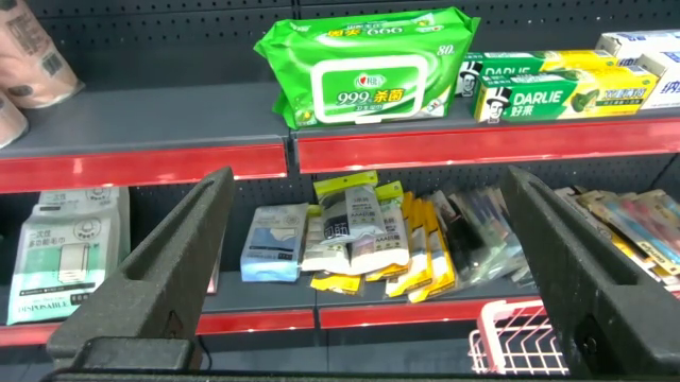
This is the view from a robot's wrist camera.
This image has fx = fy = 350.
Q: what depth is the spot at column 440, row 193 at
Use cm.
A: 86.9
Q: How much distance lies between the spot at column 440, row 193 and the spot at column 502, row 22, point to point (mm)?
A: 403
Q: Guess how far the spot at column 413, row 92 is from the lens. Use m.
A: 0.371
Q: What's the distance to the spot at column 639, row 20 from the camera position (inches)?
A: 24.4
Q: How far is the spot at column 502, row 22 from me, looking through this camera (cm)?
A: 60.6
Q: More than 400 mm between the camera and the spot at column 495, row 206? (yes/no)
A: yes
